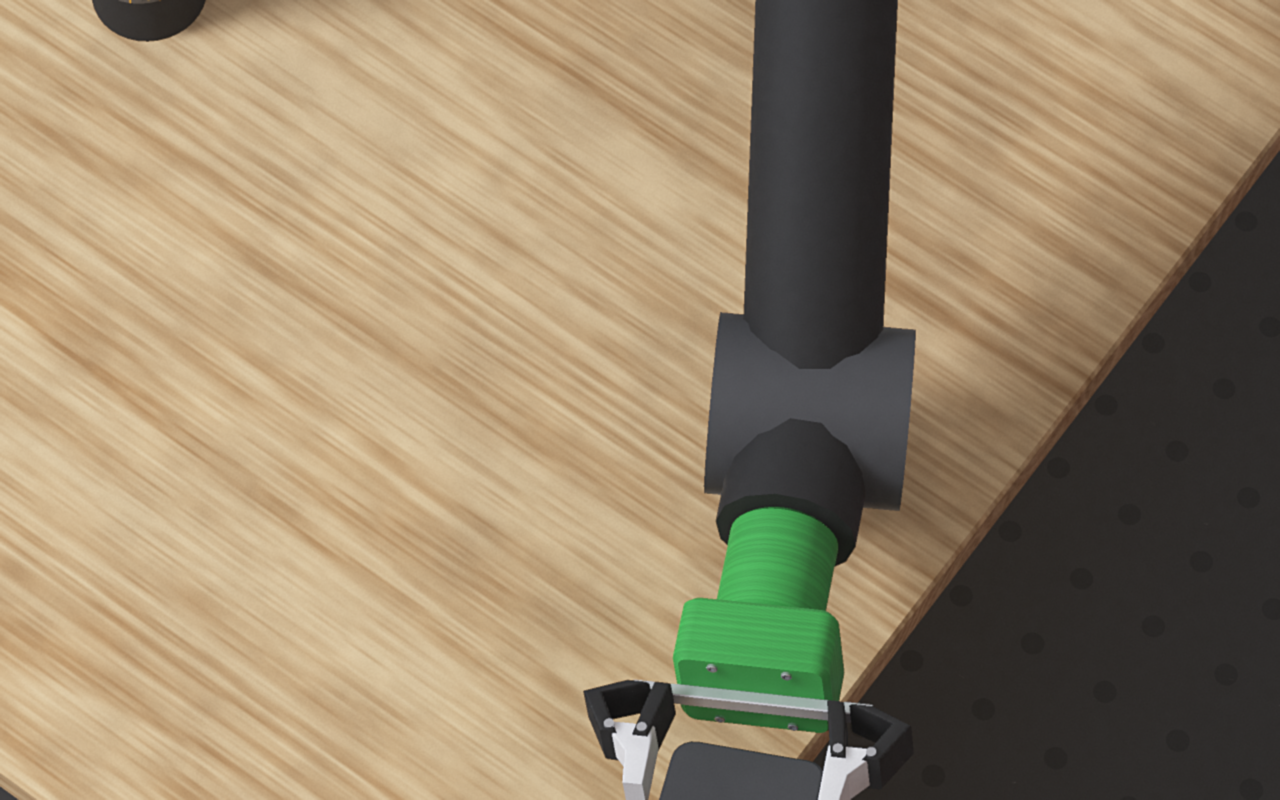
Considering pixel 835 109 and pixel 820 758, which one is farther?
pixel 820 758

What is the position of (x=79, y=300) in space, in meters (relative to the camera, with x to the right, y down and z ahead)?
(-0.280, -0.050, 2.294)

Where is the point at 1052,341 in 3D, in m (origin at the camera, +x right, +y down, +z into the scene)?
(0.205, -0.029, 2.285)

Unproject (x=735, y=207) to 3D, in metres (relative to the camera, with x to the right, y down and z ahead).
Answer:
(0.048, -0.097, 2.316)

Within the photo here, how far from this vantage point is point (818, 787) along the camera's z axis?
6.721 ft

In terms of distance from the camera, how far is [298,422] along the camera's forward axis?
89.23 inches

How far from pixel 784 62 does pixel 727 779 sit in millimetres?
331

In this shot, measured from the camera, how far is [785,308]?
2133 mm

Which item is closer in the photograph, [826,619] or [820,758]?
[826,619]

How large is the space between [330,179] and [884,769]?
468 millimetres

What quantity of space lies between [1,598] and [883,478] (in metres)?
0.436

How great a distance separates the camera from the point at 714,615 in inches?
81.75

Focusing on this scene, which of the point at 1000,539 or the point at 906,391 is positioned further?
the point at 1000,539

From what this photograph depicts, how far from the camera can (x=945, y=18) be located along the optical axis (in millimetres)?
2361

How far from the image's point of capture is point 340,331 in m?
2.287

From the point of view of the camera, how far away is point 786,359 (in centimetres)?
213.7

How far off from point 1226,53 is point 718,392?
38.5cm

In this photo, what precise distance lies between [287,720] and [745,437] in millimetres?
266

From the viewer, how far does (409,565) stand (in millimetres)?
2235

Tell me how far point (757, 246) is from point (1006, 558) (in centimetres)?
80.7

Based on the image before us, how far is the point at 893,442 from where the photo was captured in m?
2.129
